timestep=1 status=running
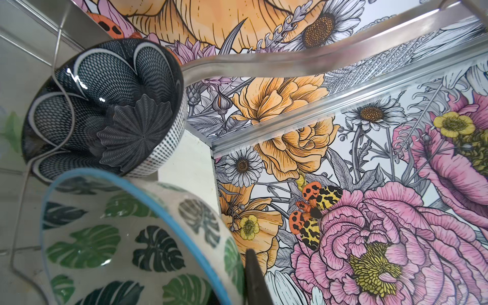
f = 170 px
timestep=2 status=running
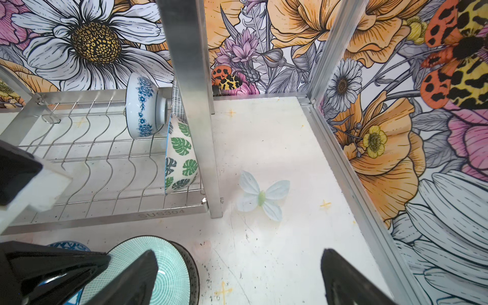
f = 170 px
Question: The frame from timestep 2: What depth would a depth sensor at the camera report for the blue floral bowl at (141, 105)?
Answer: 29.6 centimeters

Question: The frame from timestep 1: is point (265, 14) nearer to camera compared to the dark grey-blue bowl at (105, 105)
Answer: No

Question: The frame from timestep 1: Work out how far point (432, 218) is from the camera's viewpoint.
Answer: 35.3 centimeters

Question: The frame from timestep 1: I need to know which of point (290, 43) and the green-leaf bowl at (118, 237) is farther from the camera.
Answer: Point (290, 43)

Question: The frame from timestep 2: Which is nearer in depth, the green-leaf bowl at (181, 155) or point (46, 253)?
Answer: Point (46, 253)

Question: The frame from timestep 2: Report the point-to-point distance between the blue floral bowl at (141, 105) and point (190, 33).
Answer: 25.0 centimeters

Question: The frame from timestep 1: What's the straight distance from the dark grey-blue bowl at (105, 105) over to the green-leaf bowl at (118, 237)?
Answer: 11.1 centimeters

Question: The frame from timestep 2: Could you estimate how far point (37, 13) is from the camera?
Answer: 33.4 centimeters

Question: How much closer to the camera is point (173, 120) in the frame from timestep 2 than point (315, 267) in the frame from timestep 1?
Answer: 16.3 centimeters

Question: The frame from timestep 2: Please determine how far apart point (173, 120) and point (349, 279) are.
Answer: 23.7 centimeters

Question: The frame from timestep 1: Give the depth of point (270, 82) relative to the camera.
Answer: 36.6 centimeters

